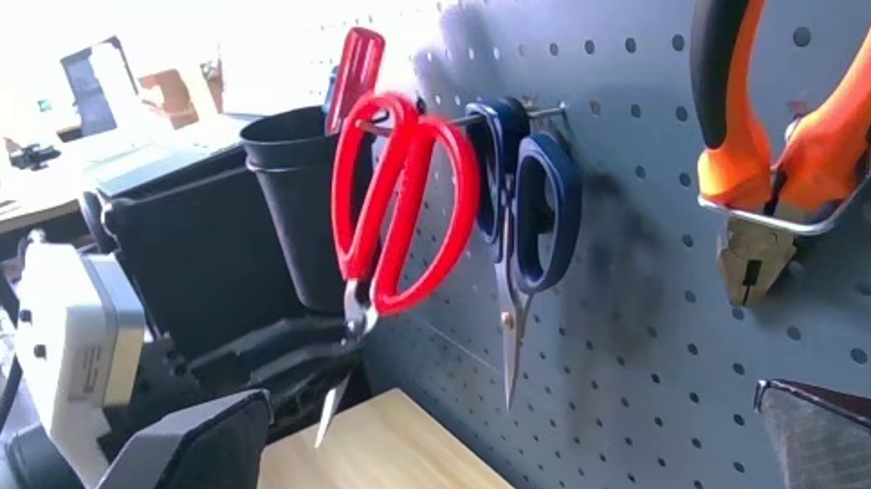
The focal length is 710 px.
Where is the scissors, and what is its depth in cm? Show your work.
Position in the image: (412, 141)
Opposite edges: (404, 98), (404, 309)
Apparent size = 309 − 98 = 211 px
Actual size ≈ 9.1 cm
Depth = focal length × actual size / apparent size = 710 × 9.1 / 211 = 30.6 cm
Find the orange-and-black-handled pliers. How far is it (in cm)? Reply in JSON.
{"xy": [825, 161], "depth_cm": 18.1}
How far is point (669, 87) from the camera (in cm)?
25.0
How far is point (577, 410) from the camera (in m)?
0.406
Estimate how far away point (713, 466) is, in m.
0.314
